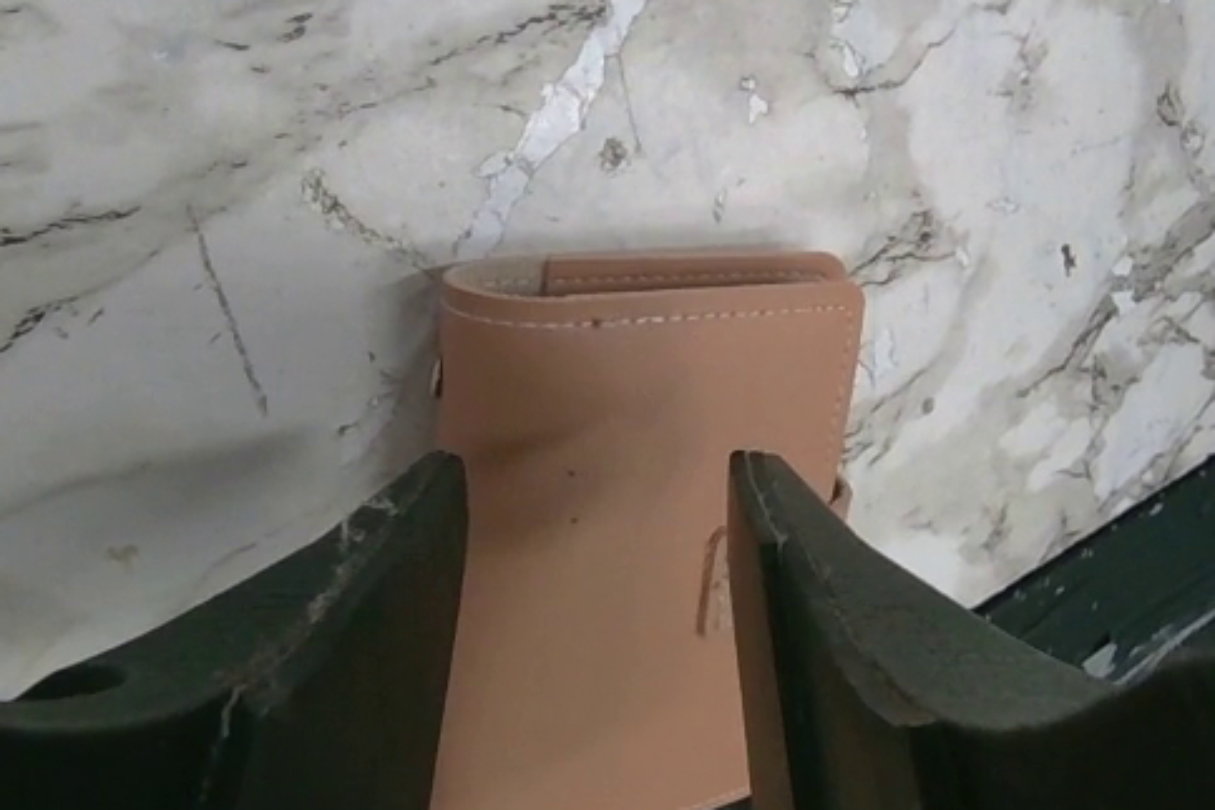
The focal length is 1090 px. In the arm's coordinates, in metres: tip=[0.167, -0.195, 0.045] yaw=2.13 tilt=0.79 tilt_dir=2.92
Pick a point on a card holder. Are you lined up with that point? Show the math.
Card holder: at (632, 363)
Spot straight below the gripper: (540, 433)
Gap right in the picture ≈ 0.015 m
Gap up in the picture ≈ 0.008 m
Picture right, in the arm's axes = (cos(yaw), sin(yaw)) = (cos(2.13), sin(2.13)) = (-0.531, 0.848)
Picture up, in the arm's axes = (-sin(yaw), cos(yaw)) = (-0.848, -0.531)
Move = gap right × picture right + gap up × picture up = 0.015 × (-0.531, 0.848) + 0.008 × (-0.848, -0.531) = (-0.015, 0.008) m
Target = tip + move = (0.167, -0.195) + (-0.015, 0.008) = (0.152, -0.187) m
Distance to move = √((-0.015)² + 0.008²) = 0.017 m
Lined up (within 0.02 m)? 0.017 < 0.02, so yes
